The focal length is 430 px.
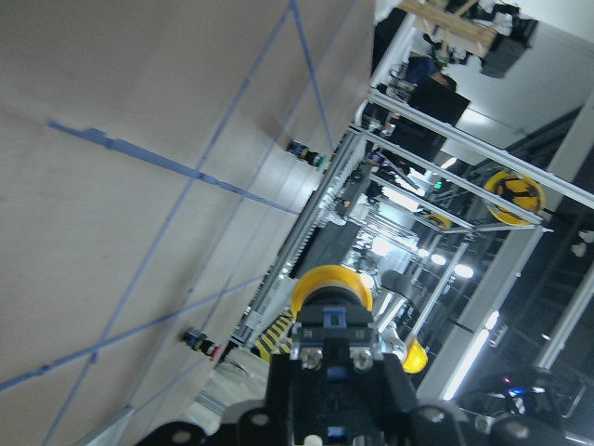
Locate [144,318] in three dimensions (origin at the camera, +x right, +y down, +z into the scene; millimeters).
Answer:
(-267, 164, 732)

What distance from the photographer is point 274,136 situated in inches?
33.73

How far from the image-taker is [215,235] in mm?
841

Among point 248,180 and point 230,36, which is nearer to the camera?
point 230,36

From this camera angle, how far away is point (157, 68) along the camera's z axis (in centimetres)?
44.1

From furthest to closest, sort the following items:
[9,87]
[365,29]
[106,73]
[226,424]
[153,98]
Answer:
[365,29] → [153,98] → [106,73] → [9,87] → [226,424]

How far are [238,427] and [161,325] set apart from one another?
765 mm

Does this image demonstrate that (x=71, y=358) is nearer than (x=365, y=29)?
Yes

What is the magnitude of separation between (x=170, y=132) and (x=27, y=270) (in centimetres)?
21.6

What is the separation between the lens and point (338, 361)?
0.429 feet

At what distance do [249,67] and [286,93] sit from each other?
18.1 centimetres

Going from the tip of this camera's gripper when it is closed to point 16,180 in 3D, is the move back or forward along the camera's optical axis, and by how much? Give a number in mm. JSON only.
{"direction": "forward", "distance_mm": 192}

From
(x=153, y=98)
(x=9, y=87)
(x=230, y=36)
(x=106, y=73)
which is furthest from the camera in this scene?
(x=230, y=36)

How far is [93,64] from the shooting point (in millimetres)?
364

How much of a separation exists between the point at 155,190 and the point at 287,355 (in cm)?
45.9

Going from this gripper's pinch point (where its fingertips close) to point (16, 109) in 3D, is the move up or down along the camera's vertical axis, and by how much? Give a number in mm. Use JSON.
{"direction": "up", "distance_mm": 143}

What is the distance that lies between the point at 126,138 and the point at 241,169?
345 mm

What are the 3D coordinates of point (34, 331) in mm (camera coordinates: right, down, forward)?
(-302, 124, 486)

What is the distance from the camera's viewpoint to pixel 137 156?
1.593 feet

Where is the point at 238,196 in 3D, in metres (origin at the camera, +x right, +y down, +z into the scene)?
(-0.125, -0.051, 0.854)

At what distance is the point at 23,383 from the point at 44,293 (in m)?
0.138

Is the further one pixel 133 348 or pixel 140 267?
pixel 133 348

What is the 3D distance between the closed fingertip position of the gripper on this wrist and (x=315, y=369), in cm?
3.5

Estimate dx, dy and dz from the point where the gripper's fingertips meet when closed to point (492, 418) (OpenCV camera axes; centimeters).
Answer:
(16.5, 12.3, 23.5)

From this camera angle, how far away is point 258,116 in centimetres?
74.0

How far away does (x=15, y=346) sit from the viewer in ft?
1.532

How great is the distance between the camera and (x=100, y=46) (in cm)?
36.3
